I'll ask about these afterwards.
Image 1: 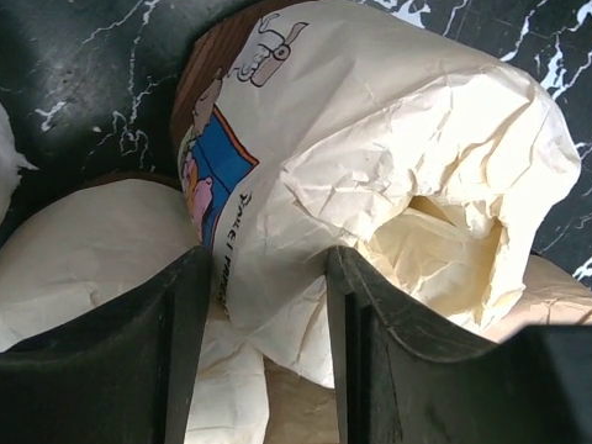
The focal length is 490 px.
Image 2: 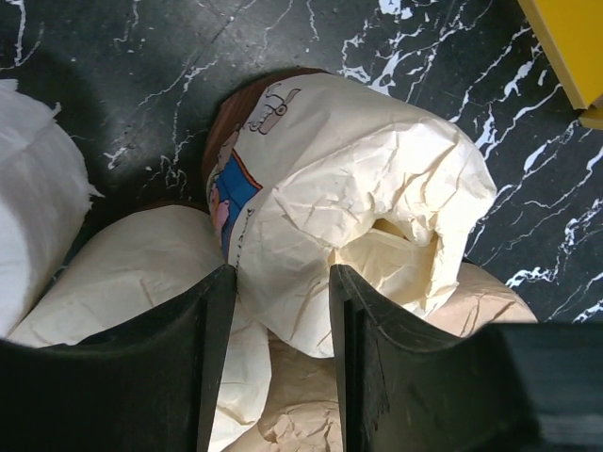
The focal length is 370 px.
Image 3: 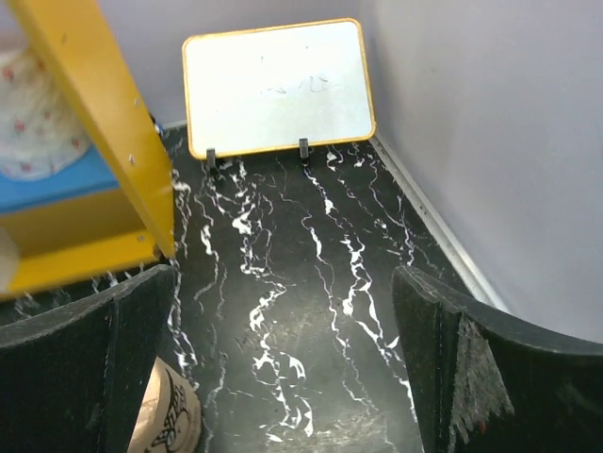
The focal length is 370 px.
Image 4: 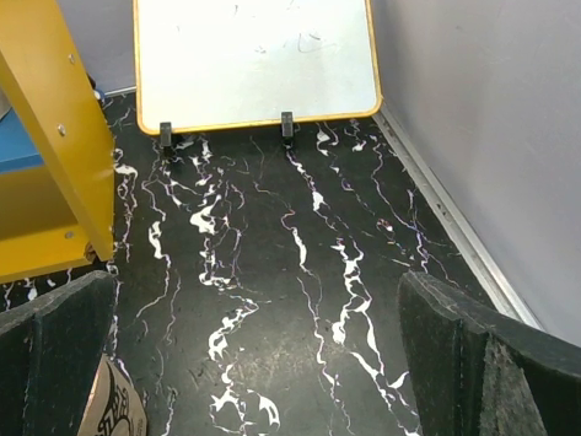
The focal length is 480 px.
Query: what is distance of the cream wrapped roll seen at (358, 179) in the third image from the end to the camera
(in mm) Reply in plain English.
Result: From where the picture was taken, the cream wrapped roll seen at (358, 179) in the third image from the end is about 126 millimetres away.
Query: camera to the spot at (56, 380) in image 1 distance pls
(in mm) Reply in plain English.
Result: The distance from the camera to the spot at (56, 380) in image 1 is 50 millimetres.
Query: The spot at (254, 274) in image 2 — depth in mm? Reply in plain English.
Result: The estimated depth of the spot at (254, 274) in image 2 from the camera is 141 millimetres.
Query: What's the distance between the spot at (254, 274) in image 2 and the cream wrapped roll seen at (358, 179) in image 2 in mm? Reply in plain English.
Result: Taking depth into account, the spot at (254, 274) in image 2 and the cream wrapped roll seen at (358, 179) in image 2 are 53 millimetres apart.
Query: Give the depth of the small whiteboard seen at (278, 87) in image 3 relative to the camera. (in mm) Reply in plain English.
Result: Seen from the camera, the small whiteboard seen at (278, 87) in image 3 lies at a depth of 598 millimetres.
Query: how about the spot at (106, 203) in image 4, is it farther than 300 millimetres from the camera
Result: Yes.
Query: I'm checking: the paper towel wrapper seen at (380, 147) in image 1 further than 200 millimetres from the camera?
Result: No.
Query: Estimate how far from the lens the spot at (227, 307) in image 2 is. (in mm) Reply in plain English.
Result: The spot at (227, 307) in image 2 appears at a camera distance of 136 millimetres.
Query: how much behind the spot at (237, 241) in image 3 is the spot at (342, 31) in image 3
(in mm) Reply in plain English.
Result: With the spot at (237, 241) in image 3 set to zero depth, the spot at (342, 31) in image 3 sits at 98 millimetres.
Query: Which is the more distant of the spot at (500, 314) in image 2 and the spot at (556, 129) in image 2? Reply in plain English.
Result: Between the spot at (500, 314) in image 2 and the spot at (556, 129) in image 2, the one lying at greater depth is the spot at (556, 129) in image 2.
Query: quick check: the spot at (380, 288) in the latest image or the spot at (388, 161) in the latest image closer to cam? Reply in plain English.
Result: Checking the spot at (380, 288) in the latest image against the spot at (388, 161) in the latest image, the one with less depth is the spot at (380, 288) in the latest image.
